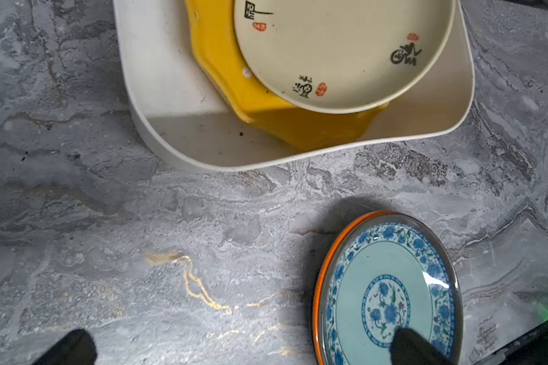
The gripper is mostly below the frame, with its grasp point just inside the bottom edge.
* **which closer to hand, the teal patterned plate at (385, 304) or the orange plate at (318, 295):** orange plate
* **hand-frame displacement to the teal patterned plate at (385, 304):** right by 0.125 m; down by 0.131 m; forward by 0.133 m
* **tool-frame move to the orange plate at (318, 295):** right by 0.056 m; down by 0.090 m; forward by 0.105 m
